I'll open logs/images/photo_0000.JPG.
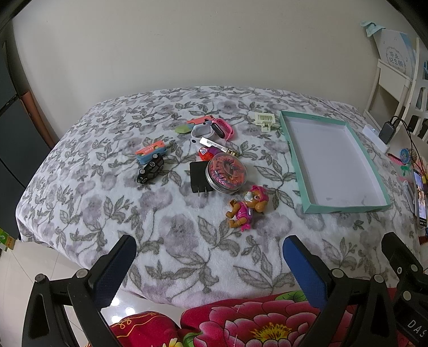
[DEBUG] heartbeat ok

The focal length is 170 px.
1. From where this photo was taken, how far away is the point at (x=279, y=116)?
47.2 centimeters.
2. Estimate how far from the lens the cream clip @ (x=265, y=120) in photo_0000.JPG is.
42.8 centimeters.
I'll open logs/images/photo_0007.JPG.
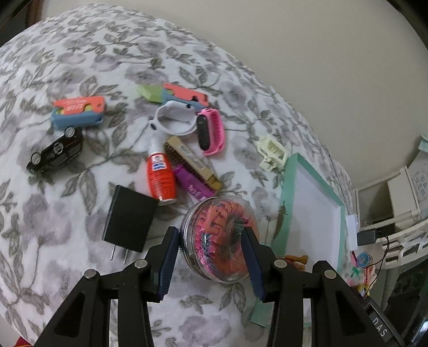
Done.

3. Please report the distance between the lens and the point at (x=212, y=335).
13.8 centimeters.
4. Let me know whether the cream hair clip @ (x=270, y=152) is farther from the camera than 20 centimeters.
Yes.
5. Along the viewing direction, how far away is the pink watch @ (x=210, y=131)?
20.9 centimeters.
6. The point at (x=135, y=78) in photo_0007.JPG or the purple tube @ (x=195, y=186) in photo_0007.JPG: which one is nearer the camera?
The purple tube @ (x=195, y=186) in photo_0007.JPG.
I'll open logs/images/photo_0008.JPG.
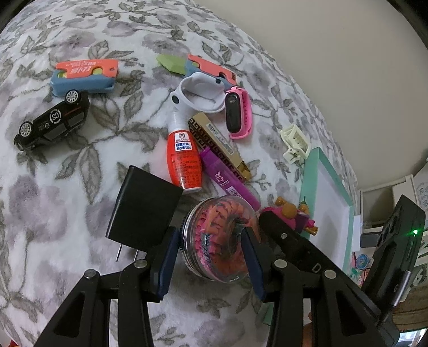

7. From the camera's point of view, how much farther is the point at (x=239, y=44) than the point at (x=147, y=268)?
23.0 centimeters.
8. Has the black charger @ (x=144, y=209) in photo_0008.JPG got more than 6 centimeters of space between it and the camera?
Yes.
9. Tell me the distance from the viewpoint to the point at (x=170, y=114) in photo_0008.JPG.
16.6 centimeters.
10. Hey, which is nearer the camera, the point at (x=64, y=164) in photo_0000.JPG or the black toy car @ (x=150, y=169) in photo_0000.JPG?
The black toy car @ (x=150, y=169) in photo_0000.JPG.
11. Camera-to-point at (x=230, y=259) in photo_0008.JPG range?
11.1 centimeters.
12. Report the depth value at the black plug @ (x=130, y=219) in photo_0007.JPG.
13.2 centimeters.
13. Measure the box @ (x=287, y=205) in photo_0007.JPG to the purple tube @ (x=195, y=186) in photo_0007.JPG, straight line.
15.0 centimeters.
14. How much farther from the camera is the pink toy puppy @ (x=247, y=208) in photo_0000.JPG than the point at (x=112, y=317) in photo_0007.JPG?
15.5 centimeters.
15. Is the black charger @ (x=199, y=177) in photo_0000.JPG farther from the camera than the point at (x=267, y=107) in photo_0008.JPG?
Yes.
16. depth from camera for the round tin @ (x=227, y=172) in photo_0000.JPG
29.1 centimeters.
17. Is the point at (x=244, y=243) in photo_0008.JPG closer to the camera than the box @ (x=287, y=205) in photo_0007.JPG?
Yes.
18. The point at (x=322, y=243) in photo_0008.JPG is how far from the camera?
25.7 centimeters.
